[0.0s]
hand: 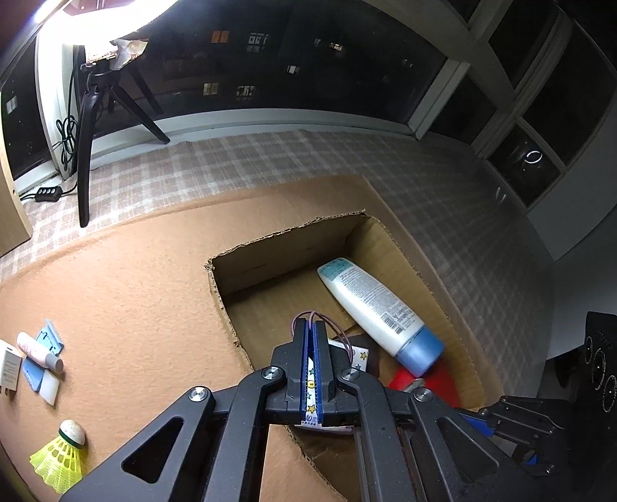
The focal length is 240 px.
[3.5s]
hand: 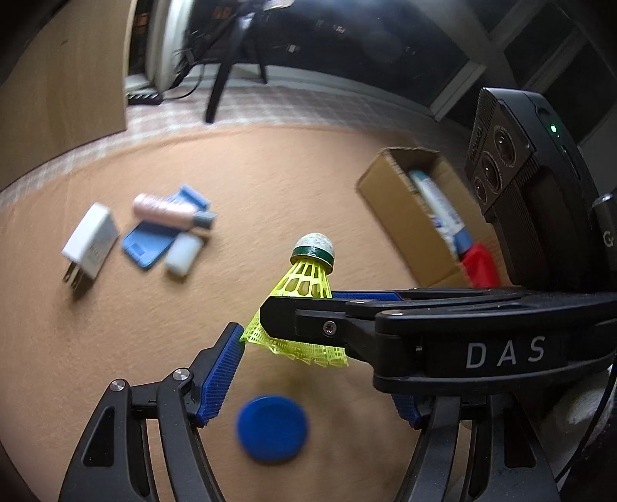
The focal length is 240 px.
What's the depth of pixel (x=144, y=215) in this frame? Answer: 156 mm
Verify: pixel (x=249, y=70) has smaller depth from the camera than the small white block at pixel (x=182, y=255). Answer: nope
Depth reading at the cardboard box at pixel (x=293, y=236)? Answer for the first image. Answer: 208 mm
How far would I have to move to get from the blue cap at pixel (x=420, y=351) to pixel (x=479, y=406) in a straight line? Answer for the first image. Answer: 101 mm
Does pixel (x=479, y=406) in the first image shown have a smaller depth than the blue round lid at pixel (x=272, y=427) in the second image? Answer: nope
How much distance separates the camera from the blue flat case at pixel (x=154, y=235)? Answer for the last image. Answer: 165 mm
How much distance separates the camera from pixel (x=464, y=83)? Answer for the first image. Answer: 511 mm
